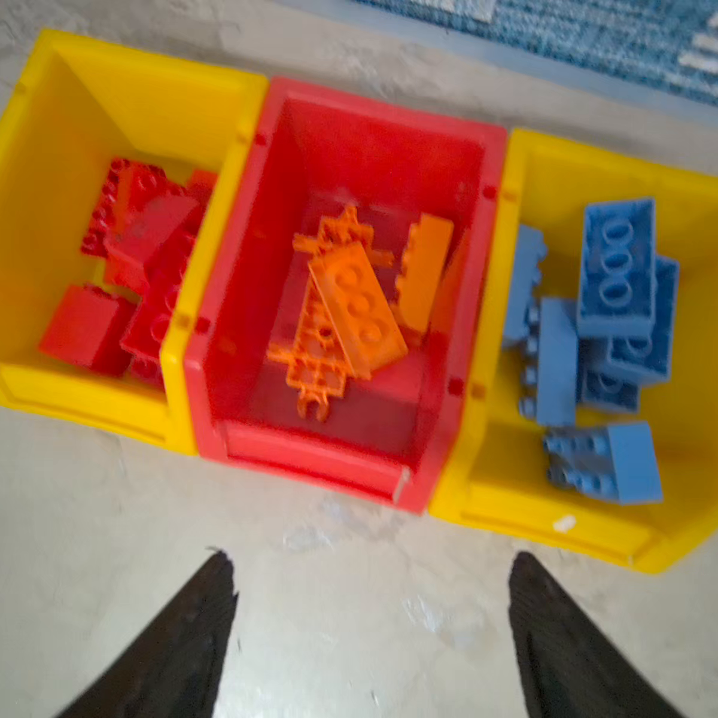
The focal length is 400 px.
1. Relative to the claw's center line in the wrist camera, how far up or down is the legos at 358,311? [cm]
Estimate: 0.9 cm up.
2. lateral offset of the legos at 358,311 from the gripper fingers? [cm]
Looks like 0.9 cm to the left.
3. Tell me how much farther the gripper must advance to line up with the legos at 358,311. [cm]
That'd be 14.7 cm.
